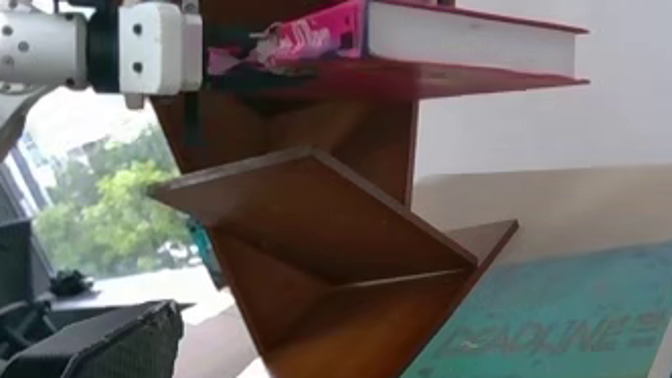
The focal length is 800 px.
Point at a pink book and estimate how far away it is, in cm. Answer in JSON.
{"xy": [363, 47], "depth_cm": 40.5}
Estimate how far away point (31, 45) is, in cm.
43.4
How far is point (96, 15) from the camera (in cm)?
44.9
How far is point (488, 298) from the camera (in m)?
0.568
